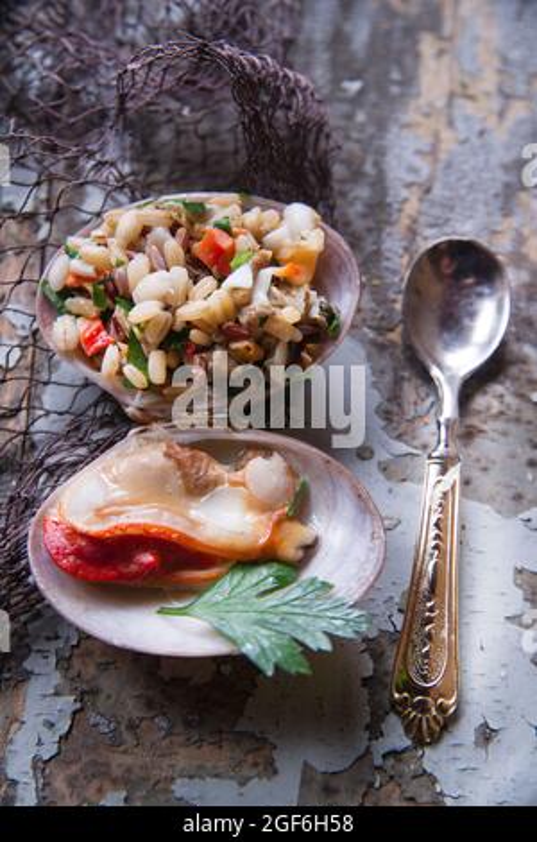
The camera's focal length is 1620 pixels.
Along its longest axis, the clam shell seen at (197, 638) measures 8.0 cm.
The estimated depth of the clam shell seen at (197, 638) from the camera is 37.9 cm.
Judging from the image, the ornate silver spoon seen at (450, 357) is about 13.6 cm long.
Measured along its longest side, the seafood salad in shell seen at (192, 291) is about 8.3 cm.
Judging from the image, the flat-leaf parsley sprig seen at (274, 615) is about 4.8 cm long.
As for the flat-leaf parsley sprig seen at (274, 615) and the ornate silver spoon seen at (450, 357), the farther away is the ornate silver spoon.
